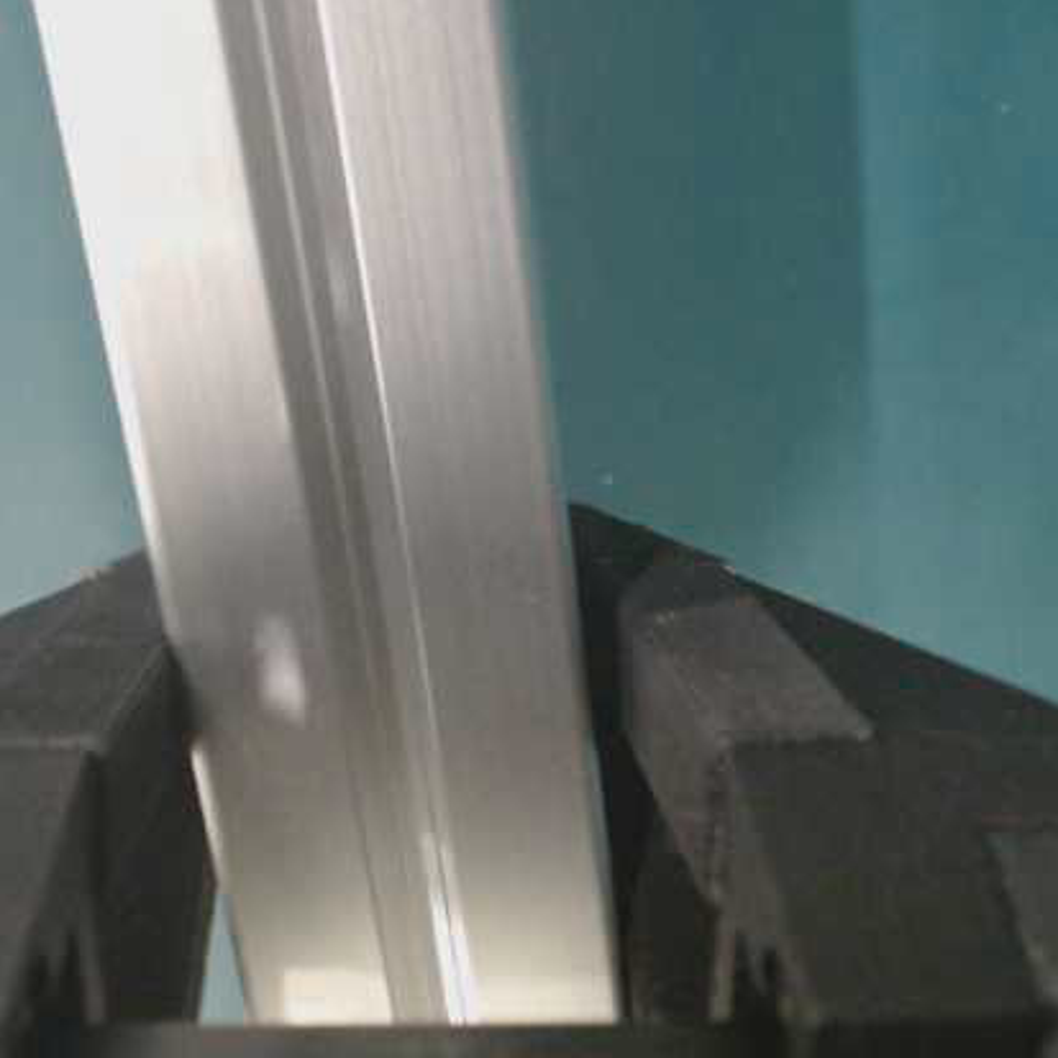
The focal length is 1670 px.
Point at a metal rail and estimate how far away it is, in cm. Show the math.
Location: (316, 444)
Edge pixels: (130, 450), (545, 391)
Apparent span = √((545 - 130)² + (450 - 391)²) = 419 px
Real span ≈ 3.0 cm
Depth = focal length × real span / apparent span = 1670 × 3.0 / 419 = 12.0 cm
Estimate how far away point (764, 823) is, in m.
0.090
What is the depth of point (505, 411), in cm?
11.8
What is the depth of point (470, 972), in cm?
13.2
